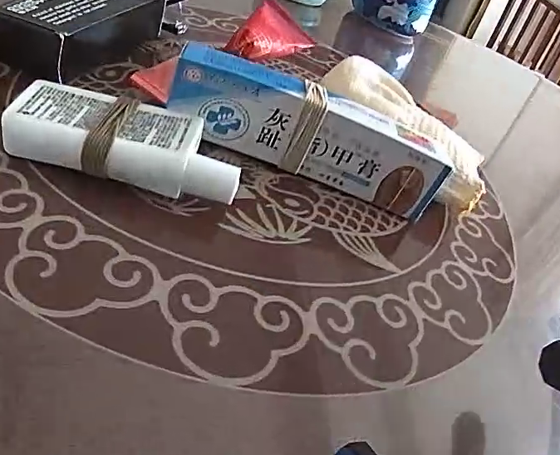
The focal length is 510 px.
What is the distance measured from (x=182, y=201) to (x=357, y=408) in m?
0.11

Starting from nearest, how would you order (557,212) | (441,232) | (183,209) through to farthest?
1. (183,209)
2. (441,232)
3. (557,212)

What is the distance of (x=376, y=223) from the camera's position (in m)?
0.26

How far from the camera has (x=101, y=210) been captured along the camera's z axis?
0.642 ft

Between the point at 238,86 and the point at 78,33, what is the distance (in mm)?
90

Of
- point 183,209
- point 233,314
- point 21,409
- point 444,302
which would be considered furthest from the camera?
point 444,302

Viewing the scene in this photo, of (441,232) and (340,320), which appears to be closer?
(340,320)

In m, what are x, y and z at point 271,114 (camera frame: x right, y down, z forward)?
(-0.002, -0.052, 0.235)

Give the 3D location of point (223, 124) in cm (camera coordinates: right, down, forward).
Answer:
(-2.5, -4.9, 23.9)

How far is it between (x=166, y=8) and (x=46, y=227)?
0.22 meters

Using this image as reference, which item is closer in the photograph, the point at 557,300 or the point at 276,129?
the point at 276,129

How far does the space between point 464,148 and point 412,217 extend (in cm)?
6.2

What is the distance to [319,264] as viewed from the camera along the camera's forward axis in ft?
0.72

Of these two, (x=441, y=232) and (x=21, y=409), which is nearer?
(x=21, y=409)

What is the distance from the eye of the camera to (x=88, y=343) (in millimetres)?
153

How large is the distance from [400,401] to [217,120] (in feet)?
0.48

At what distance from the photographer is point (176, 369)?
0.520 ft

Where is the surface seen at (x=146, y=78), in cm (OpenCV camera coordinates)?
(-6.7, -8.1, 25.8)

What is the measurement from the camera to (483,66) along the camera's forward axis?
1.970 feet

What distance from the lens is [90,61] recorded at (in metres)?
0.26

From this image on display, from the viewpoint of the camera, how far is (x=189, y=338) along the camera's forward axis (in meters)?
0.17

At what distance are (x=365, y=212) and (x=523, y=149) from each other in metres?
0.27

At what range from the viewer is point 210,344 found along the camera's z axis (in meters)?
0.17
